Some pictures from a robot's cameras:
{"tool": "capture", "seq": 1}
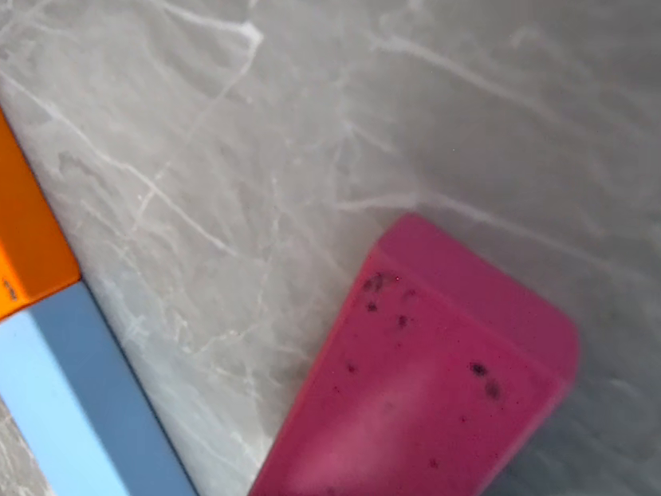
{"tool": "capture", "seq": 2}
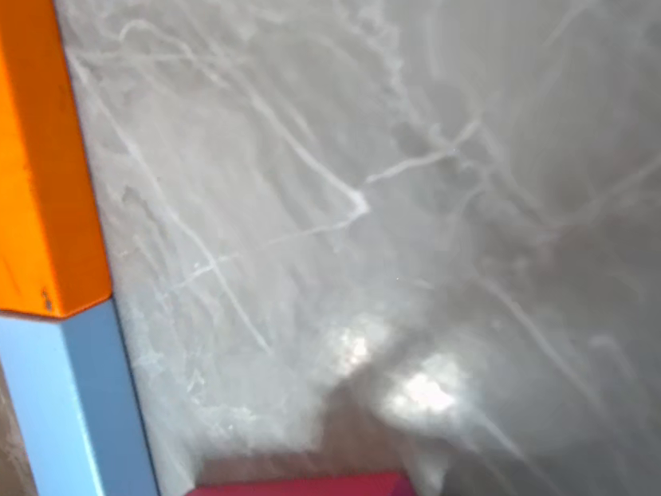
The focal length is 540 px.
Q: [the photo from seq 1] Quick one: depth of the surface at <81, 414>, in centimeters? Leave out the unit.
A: 11.5
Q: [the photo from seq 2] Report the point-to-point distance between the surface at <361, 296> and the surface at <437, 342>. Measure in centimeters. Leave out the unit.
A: 1.5
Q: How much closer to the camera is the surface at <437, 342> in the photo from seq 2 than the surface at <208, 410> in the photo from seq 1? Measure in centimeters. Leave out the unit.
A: 3.0
